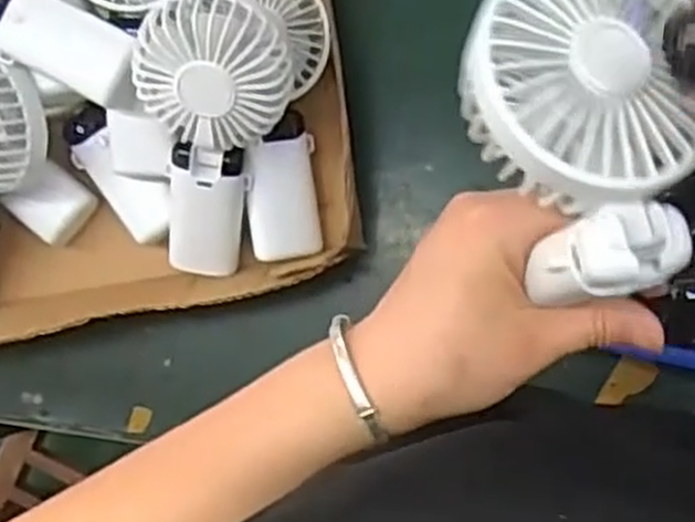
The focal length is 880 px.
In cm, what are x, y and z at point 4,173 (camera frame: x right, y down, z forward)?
(-20.5, -5.2, 57.2)

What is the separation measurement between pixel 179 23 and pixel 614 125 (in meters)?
0.283

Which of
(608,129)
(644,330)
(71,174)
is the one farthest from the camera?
(71,174)

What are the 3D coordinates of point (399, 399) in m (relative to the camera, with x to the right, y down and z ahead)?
(0.020, 0.053, 0.335)

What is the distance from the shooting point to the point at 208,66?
504 mm

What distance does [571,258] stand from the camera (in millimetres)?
296

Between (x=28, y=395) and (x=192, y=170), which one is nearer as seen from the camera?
(x=192, y=170)

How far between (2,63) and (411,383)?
35.9 centimetres

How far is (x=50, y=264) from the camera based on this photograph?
25.19 inches

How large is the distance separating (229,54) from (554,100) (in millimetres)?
263

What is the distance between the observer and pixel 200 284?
607 millimetres

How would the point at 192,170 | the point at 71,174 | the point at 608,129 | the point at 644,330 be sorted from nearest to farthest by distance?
the point at 608,129 < the point at 644,330 < the point at 192,170 < the point at 71,174

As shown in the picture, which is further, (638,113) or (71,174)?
(71,174)

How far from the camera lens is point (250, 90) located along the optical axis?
516 millimetres

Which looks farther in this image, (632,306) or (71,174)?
(71,174)

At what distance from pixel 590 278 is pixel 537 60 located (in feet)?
0.243

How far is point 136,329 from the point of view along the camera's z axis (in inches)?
24.25

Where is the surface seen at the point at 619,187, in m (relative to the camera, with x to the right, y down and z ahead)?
(0.089, -0.024, 0.282)

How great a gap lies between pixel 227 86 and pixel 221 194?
0.076 metres

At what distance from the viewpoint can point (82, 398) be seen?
2.115 ft

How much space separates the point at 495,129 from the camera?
286 millimetres

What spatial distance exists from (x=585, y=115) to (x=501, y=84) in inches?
1.16

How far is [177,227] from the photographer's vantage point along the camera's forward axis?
22.98 inches
